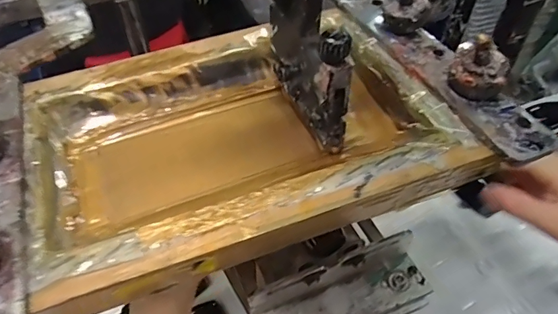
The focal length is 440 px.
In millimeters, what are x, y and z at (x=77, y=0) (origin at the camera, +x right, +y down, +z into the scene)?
(-151, -116, 313)

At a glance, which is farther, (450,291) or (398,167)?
(450,291)

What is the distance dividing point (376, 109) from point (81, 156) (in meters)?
0.187

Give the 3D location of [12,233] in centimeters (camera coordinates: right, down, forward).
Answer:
(-12.3, 3.5, 19.3)

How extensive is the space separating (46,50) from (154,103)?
87 millimetres

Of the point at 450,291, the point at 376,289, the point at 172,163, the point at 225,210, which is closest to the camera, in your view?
the point at 225,210

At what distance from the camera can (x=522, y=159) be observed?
0.740 ft

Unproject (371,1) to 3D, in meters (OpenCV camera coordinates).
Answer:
(0.067, -0.115, 0.324)

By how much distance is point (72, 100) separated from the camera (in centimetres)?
27.0

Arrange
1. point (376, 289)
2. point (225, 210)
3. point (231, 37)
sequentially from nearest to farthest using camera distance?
point (225, 210)
point (231, 37)
point (376, 289)

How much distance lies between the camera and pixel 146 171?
25.5 centimetres

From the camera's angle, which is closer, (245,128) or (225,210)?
(225,210)

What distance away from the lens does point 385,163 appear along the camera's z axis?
22.7 cm

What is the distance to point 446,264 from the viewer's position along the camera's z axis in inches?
20.07

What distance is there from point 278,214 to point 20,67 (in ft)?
0.664

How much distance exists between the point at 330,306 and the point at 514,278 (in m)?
0.268

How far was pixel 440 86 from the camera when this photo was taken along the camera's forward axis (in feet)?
0.850

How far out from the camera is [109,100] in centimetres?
27.4

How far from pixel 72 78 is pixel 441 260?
43.2cm

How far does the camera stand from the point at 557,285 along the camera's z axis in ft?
1.626

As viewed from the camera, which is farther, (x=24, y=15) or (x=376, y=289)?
(x=376, y=289)

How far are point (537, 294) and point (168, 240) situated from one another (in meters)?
0.453

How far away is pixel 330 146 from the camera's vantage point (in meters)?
0.253
